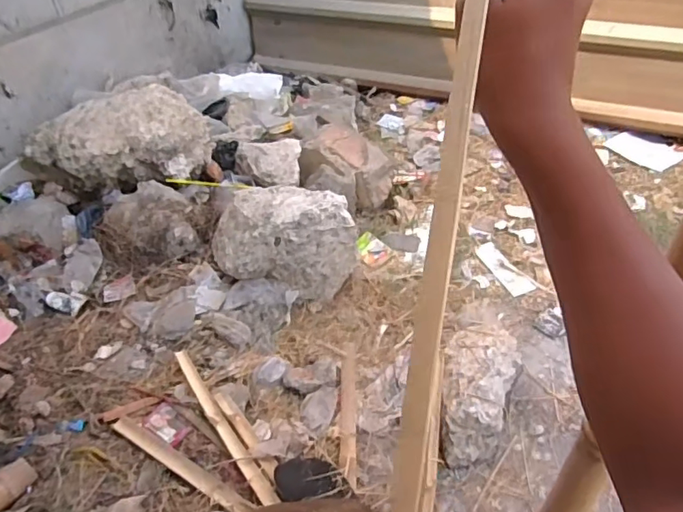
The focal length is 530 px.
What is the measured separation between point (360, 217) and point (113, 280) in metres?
0.666

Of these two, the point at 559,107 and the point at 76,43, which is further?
the point at 76,43

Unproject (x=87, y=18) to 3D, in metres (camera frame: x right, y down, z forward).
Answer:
(-0.760, -0.711, 1.593)

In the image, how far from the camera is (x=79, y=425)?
1003 mm

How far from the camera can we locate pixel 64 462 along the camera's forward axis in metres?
0.955

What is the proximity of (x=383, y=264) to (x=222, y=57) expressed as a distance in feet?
4.078

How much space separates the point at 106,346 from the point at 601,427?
1.097 meters

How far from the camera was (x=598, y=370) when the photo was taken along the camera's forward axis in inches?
11.78

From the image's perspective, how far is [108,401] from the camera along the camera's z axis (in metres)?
1.050

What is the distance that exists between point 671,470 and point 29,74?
1.728m

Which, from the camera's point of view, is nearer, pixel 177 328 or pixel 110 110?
pixel 177 328

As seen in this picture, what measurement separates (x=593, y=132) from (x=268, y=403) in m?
1.412

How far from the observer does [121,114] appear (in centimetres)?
140.3

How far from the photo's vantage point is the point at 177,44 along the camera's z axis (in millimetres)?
1913

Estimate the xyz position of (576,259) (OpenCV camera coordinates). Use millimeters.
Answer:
(134, 2, 303)

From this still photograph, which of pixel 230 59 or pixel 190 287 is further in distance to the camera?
pixel 230 59

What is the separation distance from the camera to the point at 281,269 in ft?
4.038

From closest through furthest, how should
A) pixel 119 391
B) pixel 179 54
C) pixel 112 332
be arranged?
pixel 119 391 → pixel 112 332 → pixel 179 54

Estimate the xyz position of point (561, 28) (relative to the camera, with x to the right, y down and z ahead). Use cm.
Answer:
(12.6, -13.0, 30.3)

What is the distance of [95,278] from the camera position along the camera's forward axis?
4.319 ft

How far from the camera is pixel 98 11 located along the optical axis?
5.292 ft

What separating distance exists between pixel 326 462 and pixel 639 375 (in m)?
0.729

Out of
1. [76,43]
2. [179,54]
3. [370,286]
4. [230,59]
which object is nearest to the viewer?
[370,286]
